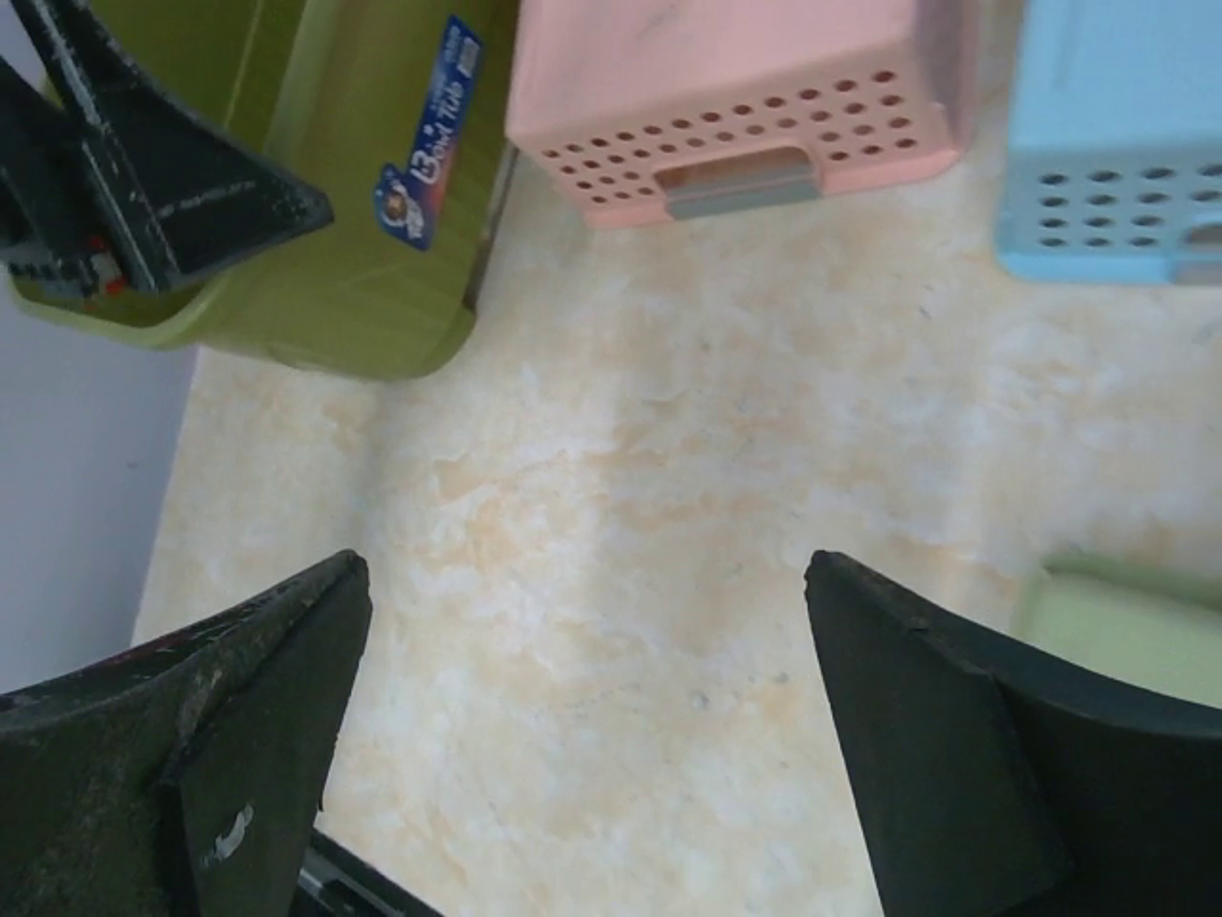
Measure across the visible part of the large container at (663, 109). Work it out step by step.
Real size ≈ 21.3 cm
Opposite edges: (510, 113), (972, 113)
Size in pixels = 972 − 510 = 462 px
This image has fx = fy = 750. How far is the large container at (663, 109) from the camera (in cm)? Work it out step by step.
Depth = focal length × real size / size in pixels = 750 × 21.3 / 462 = 34.6 cm
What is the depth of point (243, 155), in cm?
27.4
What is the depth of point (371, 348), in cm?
40.9
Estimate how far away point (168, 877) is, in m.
0.079
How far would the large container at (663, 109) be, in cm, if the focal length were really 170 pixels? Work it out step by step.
Depth = focal length × real size / size in pixels = 170 × 21.3 / 462 = 7.8 cm
